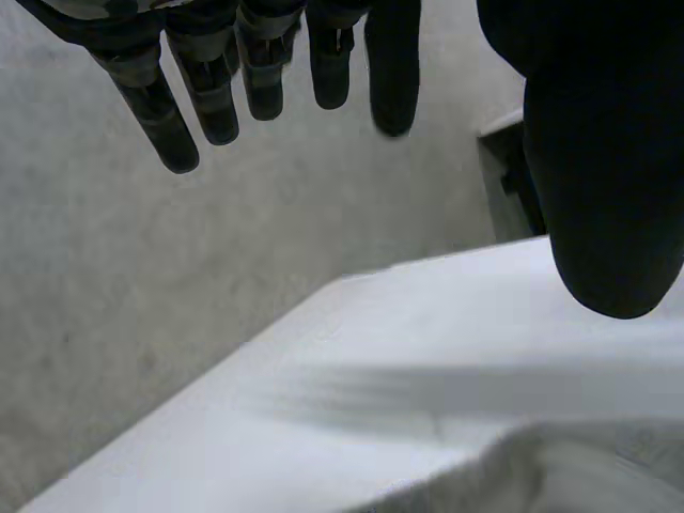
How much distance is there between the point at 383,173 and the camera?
1179 millimetres

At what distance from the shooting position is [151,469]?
0.475 m

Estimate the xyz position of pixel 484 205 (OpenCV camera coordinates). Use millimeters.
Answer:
(536, -206, 1586)

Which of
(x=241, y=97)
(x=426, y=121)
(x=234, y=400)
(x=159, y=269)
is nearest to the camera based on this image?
(x=234, y=400)

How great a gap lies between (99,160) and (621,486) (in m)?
0.757

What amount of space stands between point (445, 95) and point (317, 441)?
1.394m

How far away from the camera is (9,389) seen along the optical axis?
550 mm

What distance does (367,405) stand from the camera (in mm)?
410

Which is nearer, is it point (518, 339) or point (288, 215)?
point (518, 339)

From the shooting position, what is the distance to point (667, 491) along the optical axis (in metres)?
0.217

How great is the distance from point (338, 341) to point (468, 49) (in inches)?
60.98

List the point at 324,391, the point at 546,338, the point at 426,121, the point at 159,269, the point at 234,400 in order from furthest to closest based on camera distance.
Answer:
the point at 426,121 → the point at 159,269 → the point at 234,400 → the point at 324,391 → the point at 546,338

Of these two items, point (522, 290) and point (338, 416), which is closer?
point (338, 416)

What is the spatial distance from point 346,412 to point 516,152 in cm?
163.0

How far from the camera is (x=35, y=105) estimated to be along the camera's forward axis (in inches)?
24.39

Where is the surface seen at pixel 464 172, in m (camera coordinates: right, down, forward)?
(0.438, -0.317, 1.515)

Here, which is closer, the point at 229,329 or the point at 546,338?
the point at 546,338

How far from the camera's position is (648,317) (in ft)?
1.151

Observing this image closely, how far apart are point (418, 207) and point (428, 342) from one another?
843 mm

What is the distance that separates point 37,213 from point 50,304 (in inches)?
5.24

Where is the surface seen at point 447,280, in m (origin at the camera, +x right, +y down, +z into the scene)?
(0.158, 0.031, 0.636)

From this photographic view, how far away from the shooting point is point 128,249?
2.232 ft

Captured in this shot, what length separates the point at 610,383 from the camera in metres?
0.302
